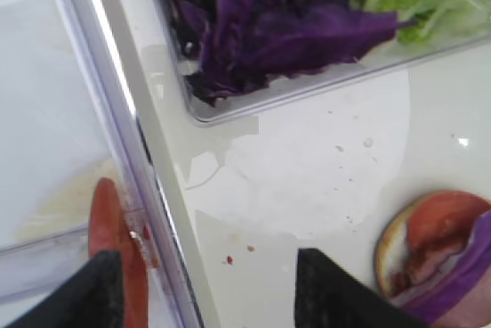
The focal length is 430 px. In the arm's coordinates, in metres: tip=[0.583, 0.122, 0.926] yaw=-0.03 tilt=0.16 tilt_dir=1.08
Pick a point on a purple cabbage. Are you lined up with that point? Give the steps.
Purple cabbage: at (251, 36)
Where the gripper would land: (189, 173)
Gap right in the picture: about 0.029 m
Gap up in the picture: about 0.074 m
Picture right, in the arm's axes = (cos(yaw), sin(yaw)) = (cos(-0.03), sin(-0.03)) = (1.000, -0.030)
Picture up, in the arm's axes = (-sin(yaw), cos(yaw)) = (0.030, 1.000)
Move = gap right * picture right + gap up * picture up = 0.029 * (1.000, -0.030) + 0.074 * (0.030, 1.000) = (0.031, 0.073) m
Target = tip + move = (0.583, 0.122) + (0.031, 0.073) = (0.614, 0.195) m
Distance to move = sqrt(0.031^2 + 0.073^2) = 0.079 m
Lined up (within 0.02 m)? 0.079 >= 0.02, so no
